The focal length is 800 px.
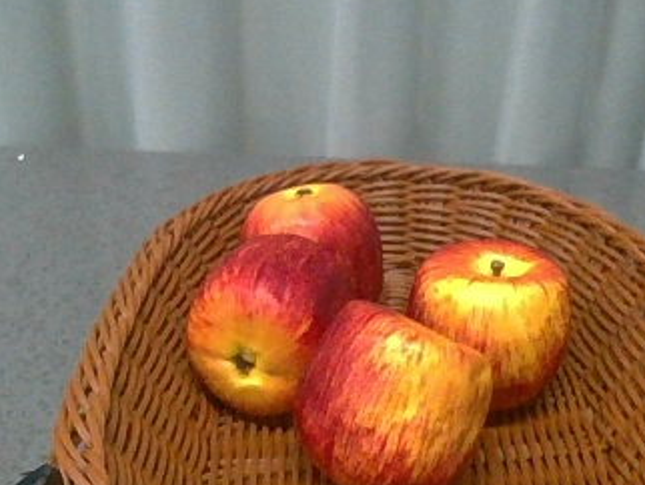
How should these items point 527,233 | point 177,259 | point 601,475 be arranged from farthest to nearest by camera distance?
point 527,233 → point 177,259 → point 601,475

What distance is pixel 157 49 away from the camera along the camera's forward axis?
649 millimetres

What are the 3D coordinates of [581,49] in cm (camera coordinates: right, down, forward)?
(20.6, -15.3, 64.9)

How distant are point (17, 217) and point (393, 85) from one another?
1.033 feet

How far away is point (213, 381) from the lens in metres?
0.320

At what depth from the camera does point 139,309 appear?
12.19 inches

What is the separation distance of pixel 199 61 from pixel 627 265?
0.417m

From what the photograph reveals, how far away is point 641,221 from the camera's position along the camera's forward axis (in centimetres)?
57.2

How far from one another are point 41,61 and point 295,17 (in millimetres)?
218

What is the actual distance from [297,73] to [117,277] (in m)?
0.279

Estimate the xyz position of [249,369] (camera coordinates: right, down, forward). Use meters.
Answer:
(-0.029, 0.050, 0.311)

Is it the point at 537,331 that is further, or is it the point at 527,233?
the point at 527,233

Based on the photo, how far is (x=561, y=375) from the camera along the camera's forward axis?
36.5 cm

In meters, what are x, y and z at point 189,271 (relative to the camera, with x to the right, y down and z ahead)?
(-0.061, 0.014, 0.367)

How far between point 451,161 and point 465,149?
1.8cm

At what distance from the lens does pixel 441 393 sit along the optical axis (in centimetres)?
25.8

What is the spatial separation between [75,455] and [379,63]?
489mm

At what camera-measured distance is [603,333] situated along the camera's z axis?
360mm

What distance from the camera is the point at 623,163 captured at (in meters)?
0.691

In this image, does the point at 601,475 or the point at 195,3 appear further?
the point at 195,3

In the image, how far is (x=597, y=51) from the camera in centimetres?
66.0

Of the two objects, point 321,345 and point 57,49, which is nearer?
point 321,345

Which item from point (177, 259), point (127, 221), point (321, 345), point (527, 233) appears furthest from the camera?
point (127, 221)
